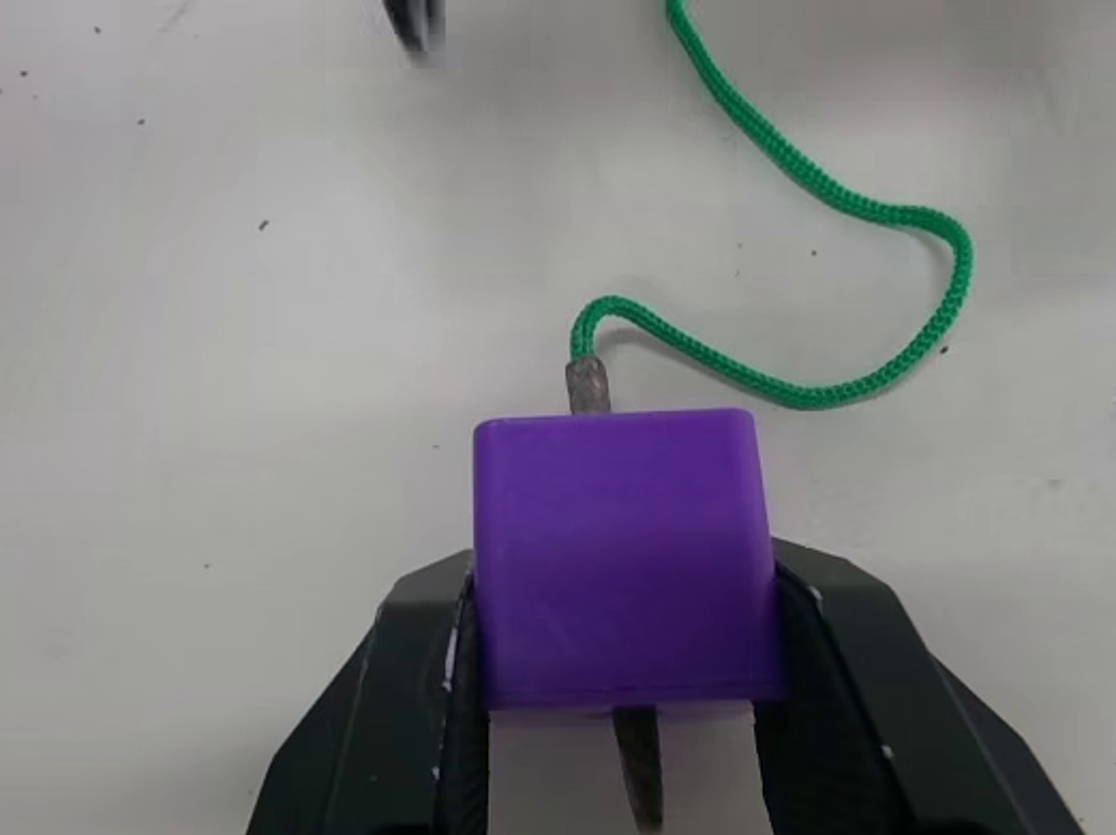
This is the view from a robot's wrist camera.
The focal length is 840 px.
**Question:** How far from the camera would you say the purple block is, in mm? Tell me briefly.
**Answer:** Looks like 81 mm.

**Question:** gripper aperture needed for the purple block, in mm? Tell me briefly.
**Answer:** roughly 29 mm

